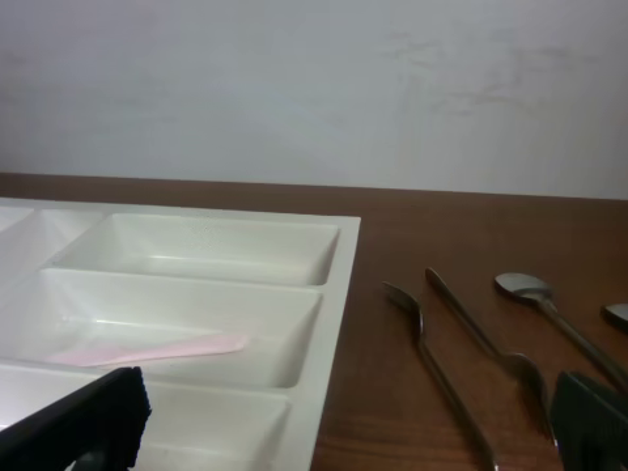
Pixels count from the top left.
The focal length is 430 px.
[request] Tell me the distance from the viewpoint to the surface at x=16, y=81. Report lengths in cm. Tell me briefly.
[reply] The depth of the surface at x=16, y=81 is 63 cm.
[request] Ranking the surface at x=230, y=164 and the surface at x=620, y=124 by distance from the camera, which comes out farther? Answer in a sentence.
[reply] When the surface at x=230, y=164 and the surface at x=620, y=124 are compared by camera distance, the farther is the surface at x=230, y=164.
[request] Compared with the surface at x=113, y=340, is the surface at x=585, y=26 farther from the camera? True or false?
[reply] True
[request] So how far away from us is the surface at x=165, y=200 in this picture? Report lengths in cm. Answer in a sentence.
[reply] Seen from the camera, the surface at x=165, y=200 lies at a depth of 60 cm.
[request] Tell me the distance from the camera to the surface at x=383, y=305. Report lengths in cm. Tell me briefly.
[reply] The depth of the surface at x=383, y=305 is 38 cm.
